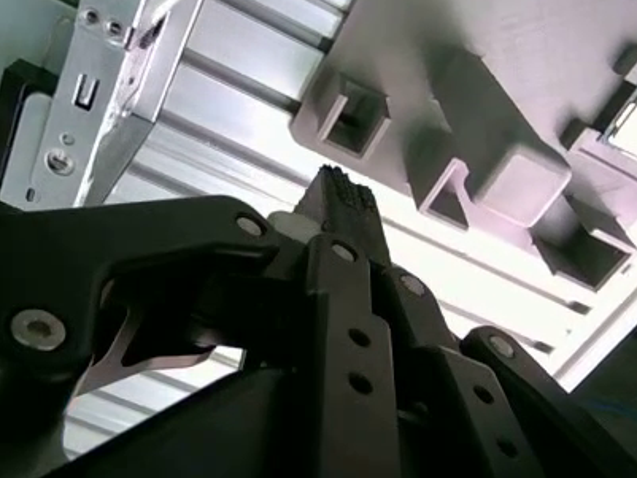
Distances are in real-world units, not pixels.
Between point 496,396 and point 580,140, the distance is 298 millimeters.
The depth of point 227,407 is 79 millimeters.
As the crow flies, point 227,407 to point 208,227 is 40 millimeters.
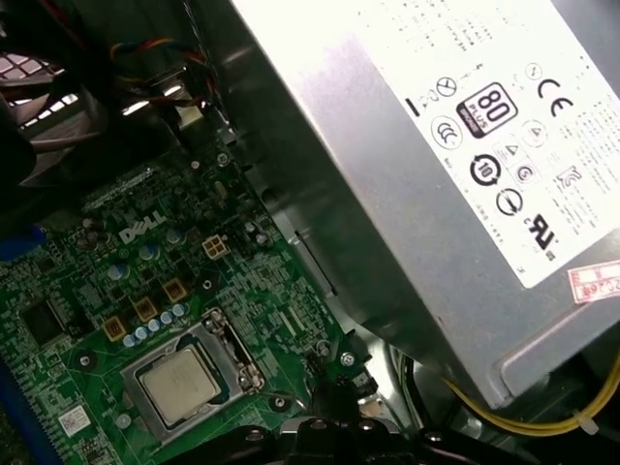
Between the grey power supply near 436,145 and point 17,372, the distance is 235 millimeters.
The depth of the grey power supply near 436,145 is 79 millimeters.
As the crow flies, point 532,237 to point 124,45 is 146 millimeters.
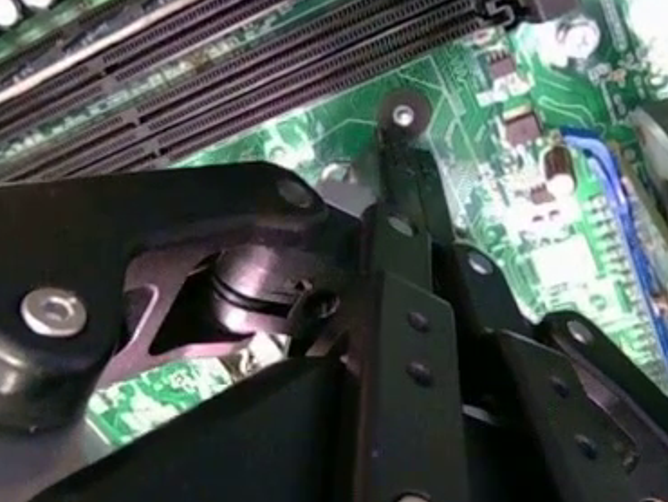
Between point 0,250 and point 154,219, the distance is 22 millimeters.
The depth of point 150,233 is 93 millimeters.
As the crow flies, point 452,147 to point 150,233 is 85 millimeters.
